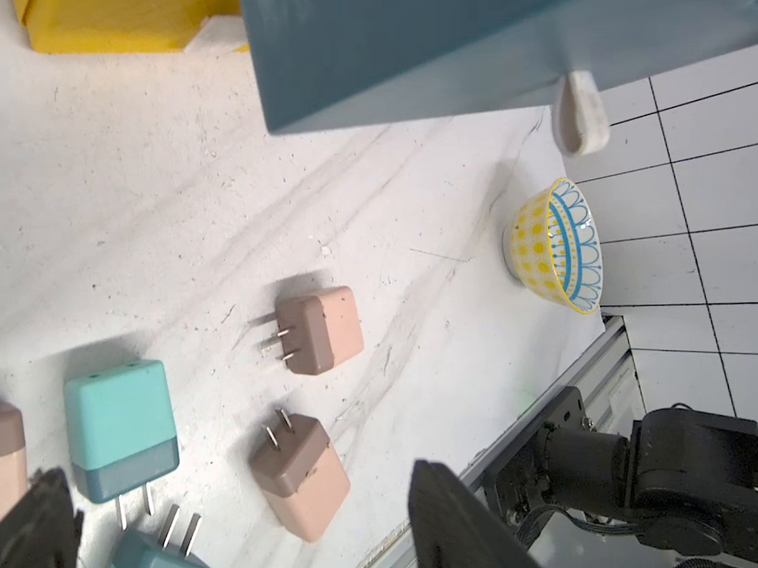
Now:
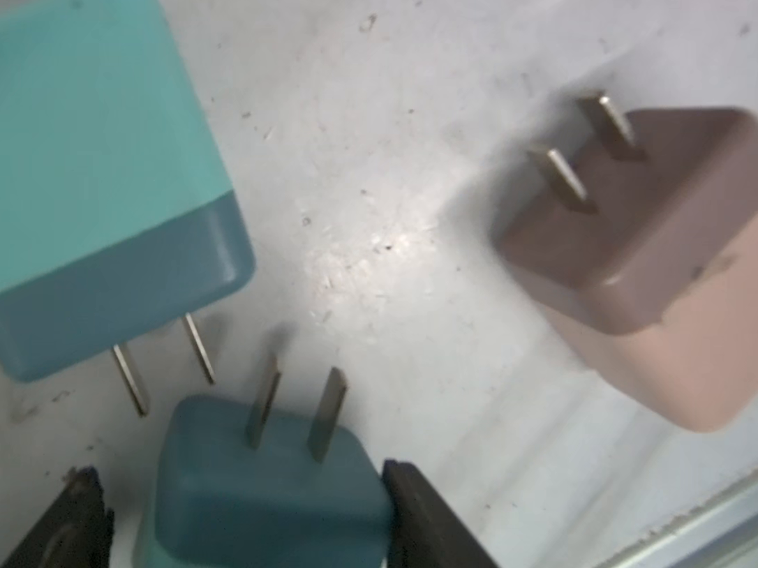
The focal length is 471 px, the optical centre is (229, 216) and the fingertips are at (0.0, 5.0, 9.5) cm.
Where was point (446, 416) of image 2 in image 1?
[227, 549]
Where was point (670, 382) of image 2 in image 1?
[301, 518]
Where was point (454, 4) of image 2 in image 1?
[239, 368]
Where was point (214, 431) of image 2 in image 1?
[153, 537]
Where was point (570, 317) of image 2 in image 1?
[271, 492]
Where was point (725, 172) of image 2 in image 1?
[313, 438]
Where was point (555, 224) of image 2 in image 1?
[268, 454]
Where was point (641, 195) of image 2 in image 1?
[292, 445]
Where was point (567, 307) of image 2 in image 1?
[270, 487]
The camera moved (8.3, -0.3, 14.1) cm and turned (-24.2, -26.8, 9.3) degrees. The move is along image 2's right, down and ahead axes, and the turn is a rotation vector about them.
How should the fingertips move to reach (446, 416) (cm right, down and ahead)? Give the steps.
Match in image 1: (227, 549)
Lens distortion: small, but non-square pixels can throw off triangulation
Estimated depth: about 10.7 cm
Right of the camera: about 4.9 cm
Down from the camera: about 4.2 cm
Offset = (right, down, depth) - fingertips = (4.9, 4.2, 10.7) - (0.0, 5.0, 9.5) = (4.9, -0.8, 1.2) cm
Is that point where the fingertips would close? maybe
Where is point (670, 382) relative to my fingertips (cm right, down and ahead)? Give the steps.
Match in image 1: (301, 518)
Lens distortion: small
Corrected for the turn = (301, 518) rotated by (24.2, 26.8, -9.3) degrees = (568, 284)
Shift in x = 568 - 670 = -102 px
Pixels from centre = 568 - 229 = 339 px
Depth = (focal length * move right - pixels from centre * move ahead) / shift = (471 * 8.3 - 339 * 14.1) / (-102) = (3909.3 - 4779.9) / (-102) = -870.6 / (-102) = 8.5 cm
Right of the camera: about 8.0 cm
Down from the camera: about 2.8 cm
Offset = (right, down, depth) - fingertips = (8.0, 2.8, 8.5) - (0.0, 5.0, 9.5) = (8.0, -2.2, -1.0) cm
Is that point where the fingertips would close? no
